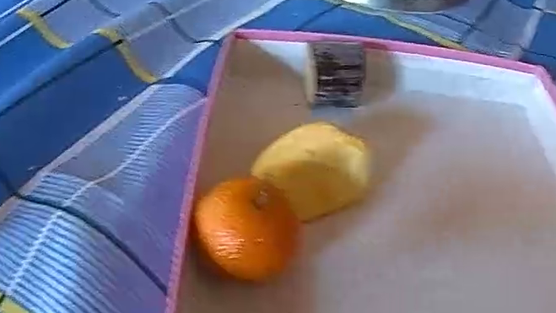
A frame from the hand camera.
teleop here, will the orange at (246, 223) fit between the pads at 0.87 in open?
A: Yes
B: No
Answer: B
